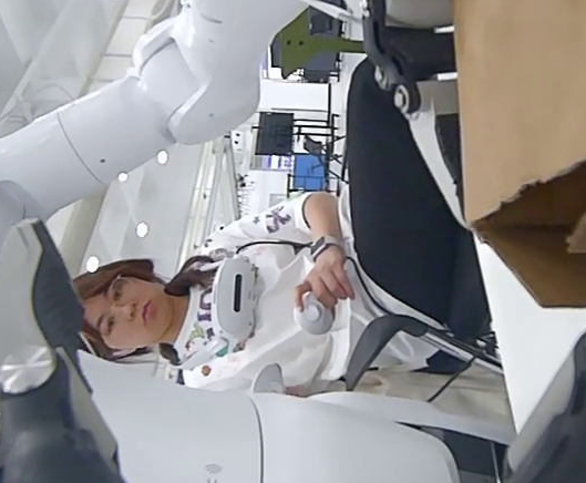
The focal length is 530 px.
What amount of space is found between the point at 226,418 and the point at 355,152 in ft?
1.47

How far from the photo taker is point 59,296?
0.11m

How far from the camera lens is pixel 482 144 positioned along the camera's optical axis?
11.6cm

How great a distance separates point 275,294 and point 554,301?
91.5 cm

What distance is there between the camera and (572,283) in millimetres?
115

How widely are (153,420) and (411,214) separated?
0.48 m

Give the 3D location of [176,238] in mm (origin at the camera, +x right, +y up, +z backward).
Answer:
(-1252, 69, -5881)

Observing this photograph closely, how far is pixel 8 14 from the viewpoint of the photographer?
5.11 metres

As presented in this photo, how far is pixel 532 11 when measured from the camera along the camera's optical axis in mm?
89

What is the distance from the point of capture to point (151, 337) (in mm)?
1058

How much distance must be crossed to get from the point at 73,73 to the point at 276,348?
232.56 inches

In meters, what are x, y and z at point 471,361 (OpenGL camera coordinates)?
(0.306, -0.203, -0.905)

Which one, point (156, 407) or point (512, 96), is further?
point (156, 407)

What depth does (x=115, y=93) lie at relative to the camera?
0.53m

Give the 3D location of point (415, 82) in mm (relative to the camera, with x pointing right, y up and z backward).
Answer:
(39, 52, -162)

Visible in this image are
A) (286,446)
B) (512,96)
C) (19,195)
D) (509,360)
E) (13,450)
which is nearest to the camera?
(13,450)

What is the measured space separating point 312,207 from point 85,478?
0.98 metres

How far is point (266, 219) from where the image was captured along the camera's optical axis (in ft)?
3.61

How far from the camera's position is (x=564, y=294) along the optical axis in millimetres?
114

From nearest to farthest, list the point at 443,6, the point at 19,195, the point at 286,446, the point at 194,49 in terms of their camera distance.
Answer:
the point at 443,6, the point at 194,49, the point at 286,446, the point at 19,195

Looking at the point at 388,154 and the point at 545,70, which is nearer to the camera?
the point at 545,70

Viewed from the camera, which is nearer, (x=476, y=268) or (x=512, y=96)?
(x=512, y=96)

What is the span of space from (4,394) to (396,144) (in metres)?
0.71
